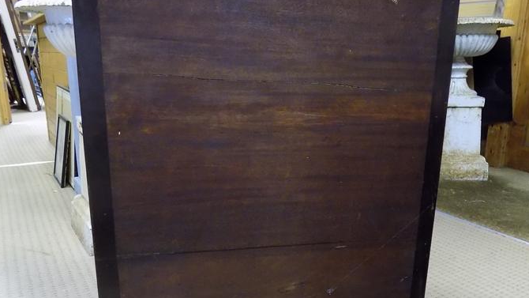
What's the range from the camera to the stone garden urn located at (x=467, y=100), in centimeters? Return JSON.
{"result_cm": 343}

I'm curious how long the stone garden urn located at (x=467, y=100) is. Use centimeters. Return JSON.
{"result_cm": 89}

How far off is the white stone planter located at (x=66, y=47) from whoever took this picture, in centimeters? Return JSON.
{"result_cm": 227}

